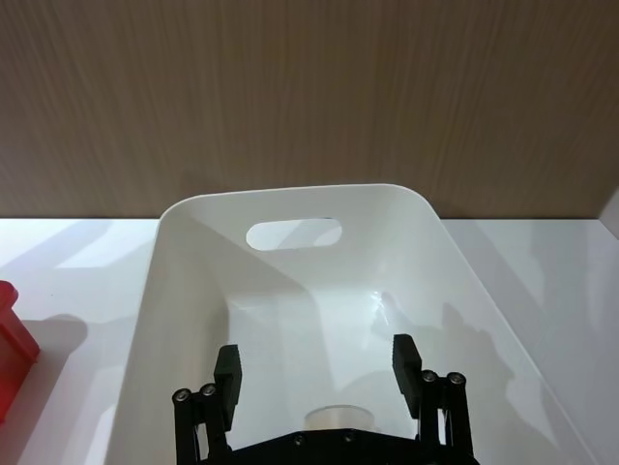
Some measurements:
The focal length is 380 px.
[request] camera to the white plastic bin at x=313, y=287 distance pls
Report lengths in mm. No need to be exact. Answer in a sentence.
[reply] Its depth is about 353 mm.
